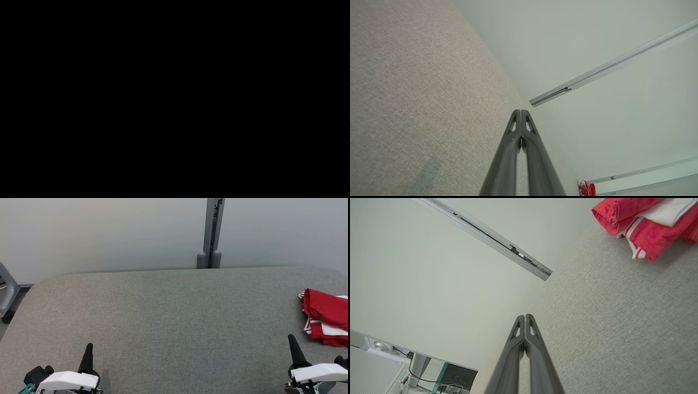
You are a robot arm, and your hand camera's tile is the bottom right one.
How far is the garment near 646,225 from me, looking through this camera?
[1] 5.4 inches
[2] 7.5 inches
1
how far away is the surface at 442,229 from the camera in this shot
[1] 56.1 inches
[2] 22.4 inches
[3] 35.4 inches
2
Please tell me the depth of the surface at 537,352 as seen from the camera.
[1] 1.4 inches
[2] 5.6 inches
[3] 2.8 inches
3
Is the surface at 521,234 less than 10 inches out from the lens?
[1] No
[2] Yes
1
